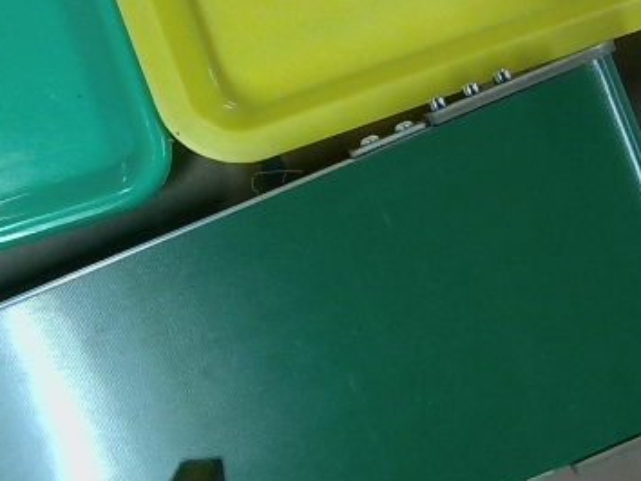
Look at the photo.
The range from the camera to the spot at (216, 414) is 348 mm.
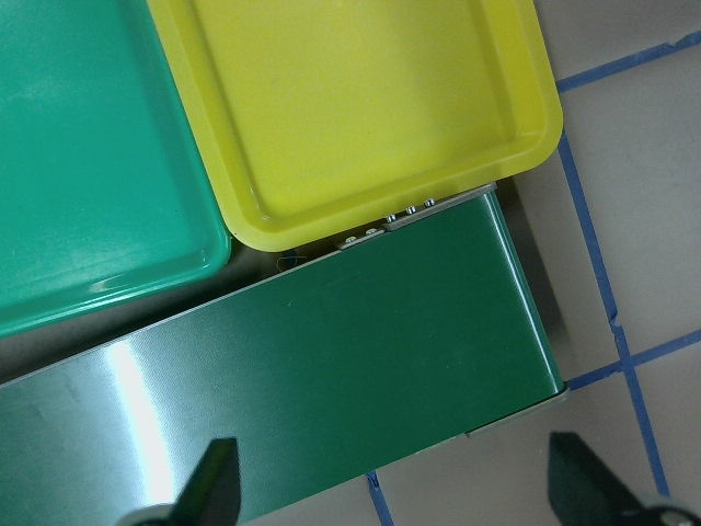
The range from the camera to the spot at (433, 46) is 395 mm.
